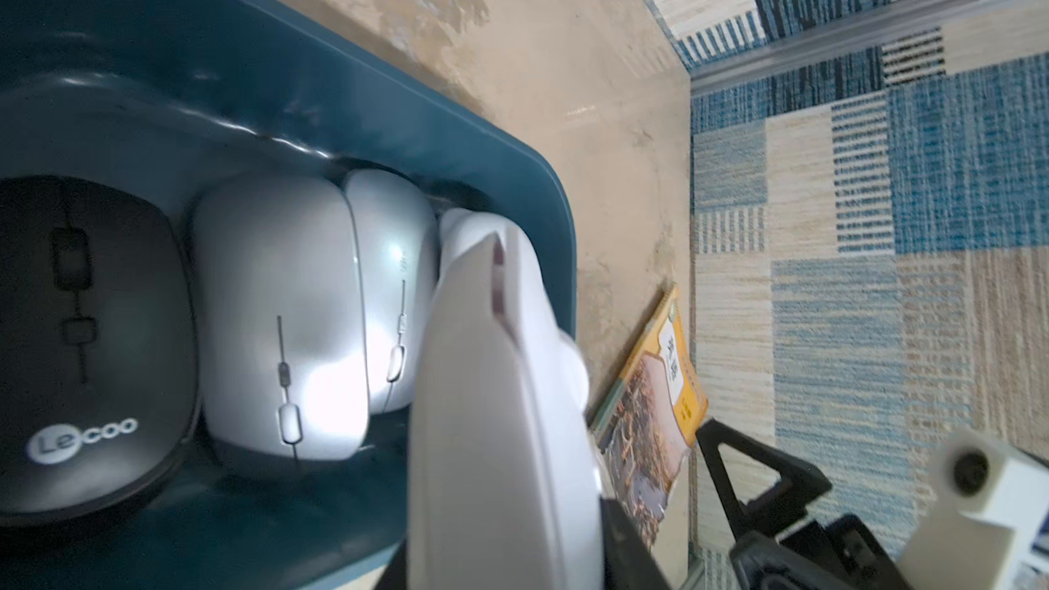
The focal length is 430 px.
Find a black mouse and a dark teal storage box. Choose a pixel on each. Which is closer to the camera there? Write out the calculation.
Black mouse: pixel (65, 357), depth ≈ 11.2 cm
Dark teal storage box: pixel (120, 70), depth ≈ 13.5 cm
Compare the depths: 11.2 < 13.5
Closer: black mouse
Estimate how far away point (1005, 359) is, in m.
0.50
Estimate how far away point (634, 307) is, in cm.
48.0
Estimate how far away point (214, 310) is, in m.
0.14
